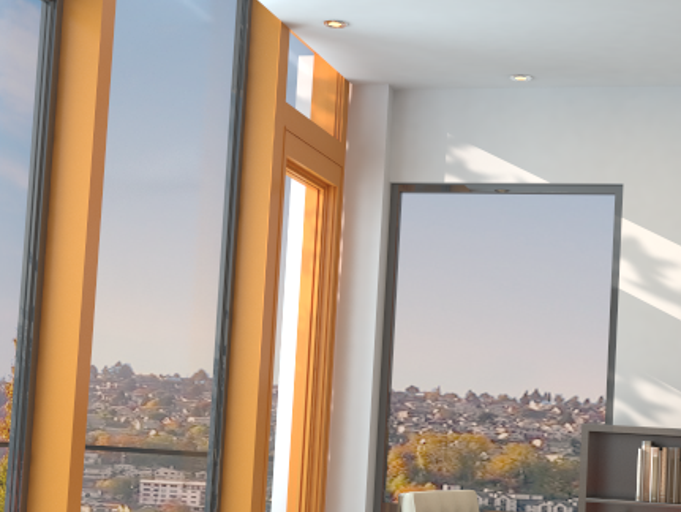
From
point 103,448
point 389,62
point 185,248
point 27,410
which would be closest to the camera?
point 27,410

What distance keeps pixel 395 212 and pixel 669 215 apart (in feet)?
5.38

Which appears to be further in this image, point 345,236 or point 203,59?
point 345,236

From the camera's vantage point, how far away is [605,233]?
820 centimetres

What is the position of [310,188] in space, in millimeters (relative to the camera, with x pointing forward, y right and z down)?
(8169, -173, -386)

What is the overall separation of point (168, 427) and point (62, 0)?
208 centimetres

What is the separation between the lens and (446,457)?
830 centimetres

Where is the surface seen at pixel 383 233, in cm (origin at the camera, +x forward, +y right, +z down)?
(845, 26, -14)

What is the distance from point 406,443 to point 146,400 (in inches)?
98.5

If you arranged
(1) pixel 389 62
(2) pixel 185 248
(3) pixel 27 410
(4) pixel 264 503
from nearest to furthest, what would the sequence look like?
1. (3) pixel 27 410
2. (2) pixel 185 248
3. (4) pixel 264 503
4. (1) pixel 389 62

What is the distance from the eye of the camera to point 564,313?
8208mm

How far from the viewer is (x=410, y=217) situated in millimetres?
8564

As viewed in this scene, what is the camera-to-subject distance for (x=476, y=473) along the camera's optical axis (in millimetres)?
8236

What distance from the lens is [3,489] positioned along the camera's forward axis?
512cm

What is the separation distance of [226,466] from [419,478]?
1647mm

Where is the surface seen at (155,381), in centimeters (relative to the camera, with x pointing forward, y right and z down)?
(638, -84, 57)

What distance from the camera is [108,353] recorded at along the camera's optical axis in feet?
19.4

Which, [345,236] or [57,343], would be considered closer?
[57,343]

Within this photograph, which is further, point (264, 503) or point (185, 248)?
point (264, 503)

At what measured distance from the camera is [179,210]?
6602 mm

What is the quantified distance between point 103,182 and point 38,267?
42 cm

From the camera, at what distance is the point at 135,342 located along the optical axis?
6165 mm

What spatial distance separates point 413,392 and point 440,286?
0.66 metres
